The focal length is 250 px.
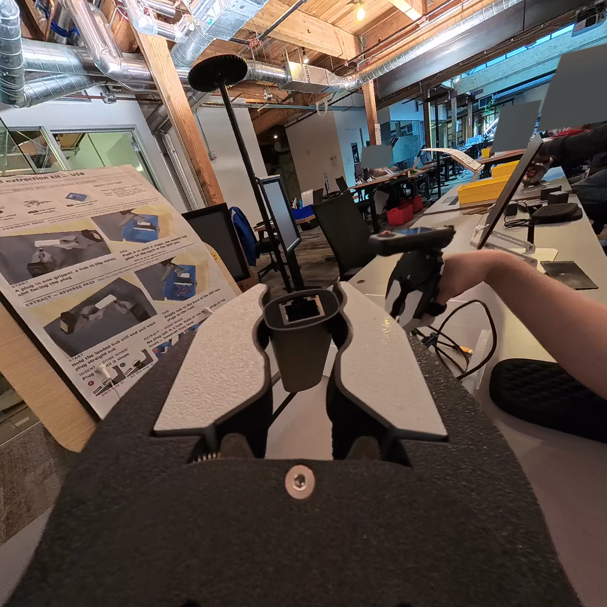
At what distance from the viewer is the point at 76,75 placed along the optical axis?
2543mm

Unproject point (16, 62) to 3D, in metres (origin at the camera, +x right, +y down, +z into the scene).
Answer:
(-2.183, -1.835, 1.936)

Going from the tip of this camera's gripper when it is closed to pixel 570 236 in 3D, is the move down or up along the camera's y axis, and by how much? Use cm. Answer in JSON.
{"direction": "up", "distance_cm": 23.5}

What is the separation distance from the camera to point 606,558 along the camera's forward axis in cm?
23.5

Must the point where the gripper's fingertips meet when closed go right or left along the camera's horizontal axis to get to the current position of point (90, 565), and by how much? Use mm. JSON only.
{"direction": "left", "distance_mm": 32}

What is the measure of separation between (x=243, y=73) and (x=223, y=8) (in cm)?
105.0

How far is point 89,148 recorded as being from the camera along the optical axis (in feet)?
12.644

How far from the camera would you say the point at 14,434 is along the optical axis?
1.941m

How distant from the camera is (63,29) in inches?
93.82

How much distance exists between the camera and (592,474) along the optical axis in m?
0.291

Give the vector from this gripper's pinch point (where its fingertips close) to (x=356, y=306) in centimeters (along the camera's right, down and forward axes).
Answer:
(2.4, 1.0, -3.5)

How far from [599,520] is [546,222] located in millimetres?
1262

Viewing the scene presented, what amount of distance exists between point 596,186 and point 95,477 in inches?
90.35

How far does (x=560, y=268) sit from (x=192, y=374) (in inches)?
40.98

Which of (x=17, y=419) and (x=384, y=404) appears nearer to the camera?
(x=384, y=404)

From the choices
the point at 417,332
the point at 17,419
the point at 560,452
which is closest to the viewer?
the point at 560,452

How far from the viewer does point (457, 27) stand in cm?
401.6

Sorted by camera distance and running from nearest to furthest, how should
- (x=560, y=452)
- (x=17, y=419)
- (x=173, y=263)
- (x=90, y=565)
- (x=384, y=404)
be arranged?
(x=90, y=565)
(x=384, y=404)
(x=560, y=452)
(x=173, y=263)
(x=17, y=419)

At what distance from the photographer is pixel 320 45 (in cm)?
419.1

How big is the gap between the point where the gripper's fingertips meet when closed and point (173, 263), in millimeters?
403

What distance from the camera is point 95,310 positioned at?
377 millimetres

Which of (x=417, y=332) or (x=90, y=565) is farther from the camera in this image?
(x=417, y=332)

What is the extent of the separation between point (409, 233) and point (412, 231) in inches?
0.53

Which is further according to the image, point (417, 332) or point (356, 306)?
point (417, 332)

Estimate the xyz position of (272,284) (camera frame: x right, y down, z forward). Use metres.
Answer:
(-0.440, -0.272, 3.563)

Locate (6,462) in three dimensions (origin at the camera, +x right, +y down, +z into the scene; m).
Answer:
(-1.964, 1.050, 1.686)
